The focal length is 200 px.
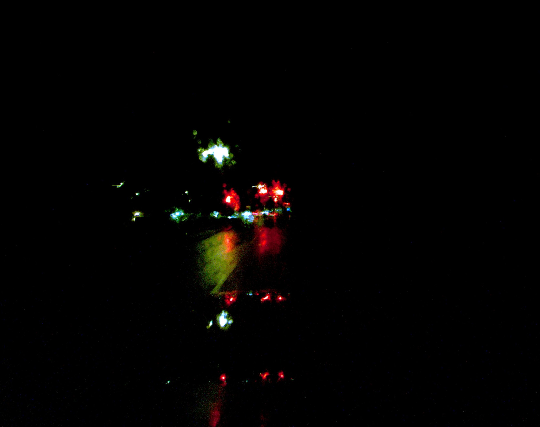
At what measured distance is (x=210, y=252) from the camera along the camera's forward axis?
759 cm

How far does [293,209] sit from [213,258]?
132 ft

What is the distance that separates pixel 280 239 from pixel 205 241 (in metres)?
4.03

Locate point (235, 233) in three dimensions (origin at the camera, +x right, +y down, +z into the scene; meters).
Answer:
(-2.78, 1.49, 14.51)

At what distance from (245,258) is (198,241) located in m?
4.56

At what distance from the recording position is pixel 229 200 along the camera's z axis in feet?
114

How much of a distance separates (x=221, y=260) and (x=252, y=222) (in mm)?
50003

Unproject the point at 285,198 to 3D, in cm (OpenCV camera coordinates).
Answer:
(274, -308, 4668)

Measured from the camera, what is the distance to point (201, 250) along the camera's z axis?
8.18 m

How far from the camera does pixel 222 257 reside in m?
6.80

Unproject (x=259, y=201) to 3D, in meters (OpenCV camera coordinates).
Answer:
(-4.01, -2.95, 56.38)

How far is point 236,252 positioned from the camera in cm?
754

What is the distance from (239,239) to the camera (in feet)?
36.7

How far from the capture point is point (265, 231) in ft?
51.6

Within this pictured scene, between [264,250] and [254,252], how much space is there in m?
0.45

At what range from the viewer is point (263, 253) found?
295 inches

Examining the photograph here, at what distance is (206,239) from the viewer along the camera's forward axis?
11410mm
